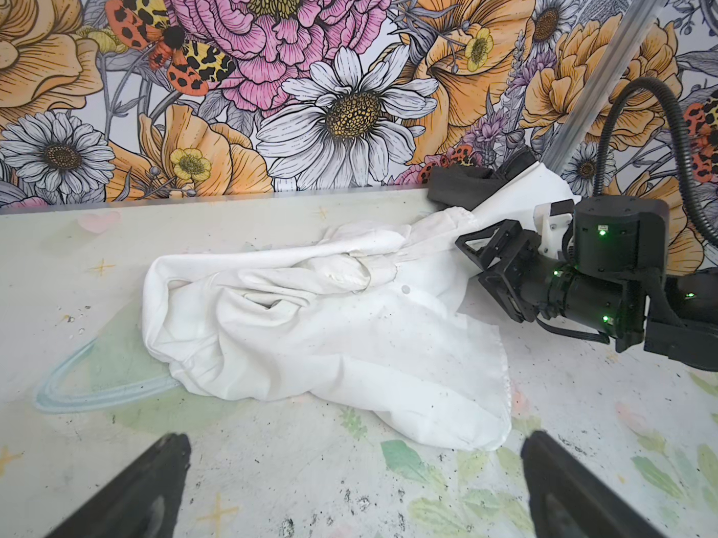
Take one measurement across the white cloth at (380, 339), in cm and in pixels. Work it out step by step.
Physical size ~ 41.6 cm
Opposite edges: (169, 364), (494, 326)
Size in pixels = sqrt((494 - 169)**2 + (364 - 326)**2) = 327 px
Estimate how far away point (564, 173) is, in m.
0.881
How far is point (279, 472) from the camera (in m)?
0.322
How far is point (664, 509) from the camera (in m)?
0.362
